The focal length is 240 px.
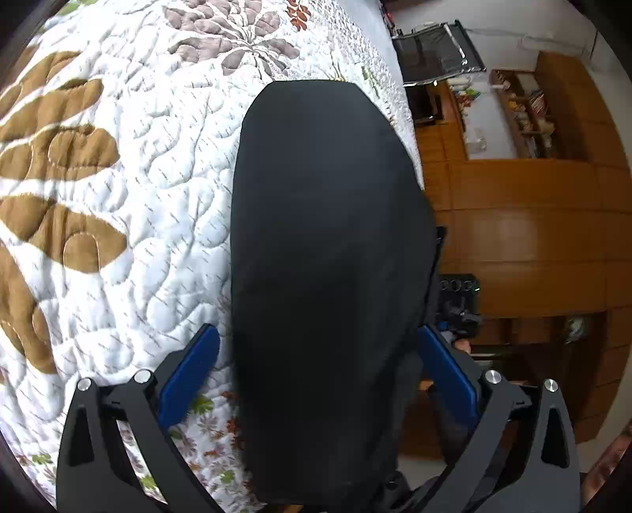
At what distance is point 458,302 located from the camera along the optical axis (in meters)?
0.412

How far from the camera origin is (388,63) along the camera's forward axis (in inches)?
20.35

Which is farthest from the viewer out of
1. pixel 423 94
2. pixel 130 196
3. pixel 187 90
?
pixel 423 94

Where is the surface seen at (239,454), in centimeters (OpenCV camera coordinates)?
(-6.2, 15.5, 13.9)

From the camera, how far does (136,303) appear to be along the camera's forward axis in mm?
95

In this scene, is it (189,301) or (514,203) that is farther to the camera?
(514,203)

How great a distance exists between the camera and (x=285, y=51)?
0.196m

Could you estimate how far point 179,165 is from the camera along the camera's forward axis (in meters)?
0.120

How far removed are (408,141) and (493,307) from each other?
4.939 feet

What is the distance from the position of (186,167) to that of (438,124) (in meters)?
2.025

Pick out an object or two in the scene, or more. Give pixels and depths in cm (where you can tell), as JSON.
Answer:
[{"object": "black pants", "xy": [328, 256]}, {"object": "floral quilt", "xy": [130, 178], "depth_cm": 9.4}]

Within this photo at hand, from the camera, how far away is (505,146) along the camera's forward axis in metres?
1.694

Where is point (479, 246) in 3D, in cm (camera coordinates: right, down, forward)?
(115.8, -8.9, 145.8)

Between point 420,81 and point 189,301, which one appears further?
point 420,81

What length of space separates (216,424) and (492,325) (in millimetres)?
2156

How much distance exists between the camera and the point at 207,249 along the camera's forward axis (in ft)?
0.450

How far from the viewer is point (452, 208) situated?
5.090ft

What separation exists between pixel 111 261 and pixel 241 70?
7.16 inches
